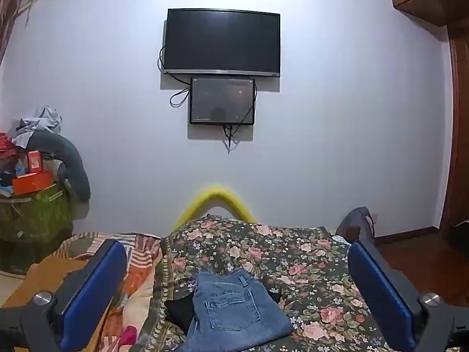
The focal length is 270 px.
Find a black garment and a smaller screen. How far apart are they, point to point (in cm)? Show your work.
Black garment: pixel (180, 310), depth: about 59.5 cm
Smaller screen: pixel (222, 101), depth: about 158.7 cm
Offset in the image plane: about 75.2 cm
Depth offset = 158.7 - 59.5 = 99.2 cm
Distance = sqrt(offset in the image plane^2 + depth offset^2) = sqrt(75.2^2 + 99.2^2) = 124.5 cm
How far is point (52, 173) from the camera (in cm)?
135.3
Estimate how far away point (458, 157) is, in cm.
180.3
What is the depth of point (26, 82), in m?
1.428
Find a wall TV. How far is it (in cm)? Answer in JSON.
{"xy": [222, 42], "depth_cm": 153.7}
